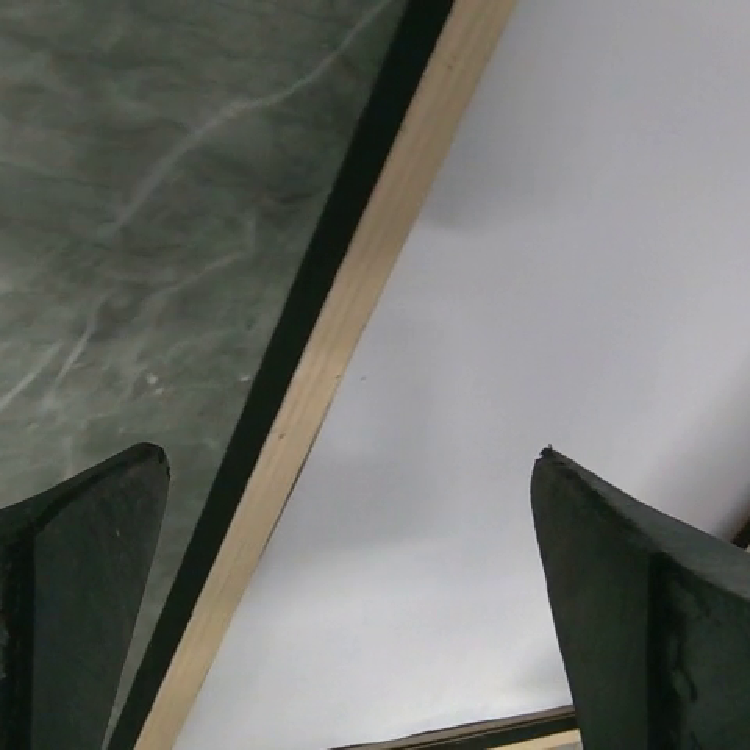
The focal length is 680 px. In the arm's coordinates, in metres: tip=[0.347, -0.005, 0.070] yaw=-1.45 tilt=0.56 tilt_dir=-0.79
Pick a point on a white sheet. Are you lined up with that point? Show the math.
White sheet: pixel (732, 164)
Going straight down, the gripper lands at: (259, 338)
Offset right in the picture ≈ 0.176 m
Offset up in the picture ≈ 0.034 m
Picture right, in the arm's axes = (cos(yaw), sin(yaw)) = (cos(-1.45), sin(-1.45)) = (0.121, -0.993)
Picture up, in the arm's axes = (-sin(yaw), cos(yaw)) = (0.993, 0.121)
Move = offset right * picture right + offset up * picture up = 0.176 * (0.121, -0.993) + 0.034 * (0.993, 0.121) = (0.055, -0.171) m
Goal = tip + move = (0.347, -0.005) + (0.055, -0.171) = (0.402, -0.176) m
Distance to move = sqrt(0.055^2 + (-0.171)^2) = 0.180 m
Lined up (within 0.02 m)? 0.180 >= 0.02, so no
